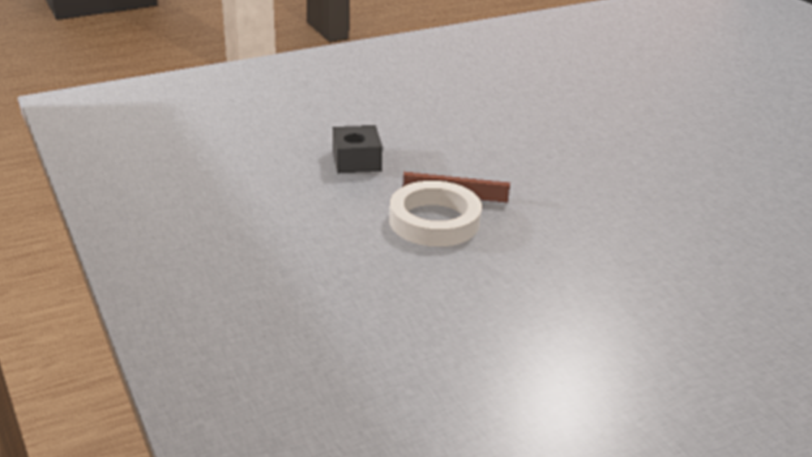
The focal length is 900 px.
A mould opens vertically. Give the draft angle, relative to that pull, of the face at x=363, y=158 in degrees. 0
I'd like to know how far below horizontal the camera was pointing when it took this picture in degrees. 33
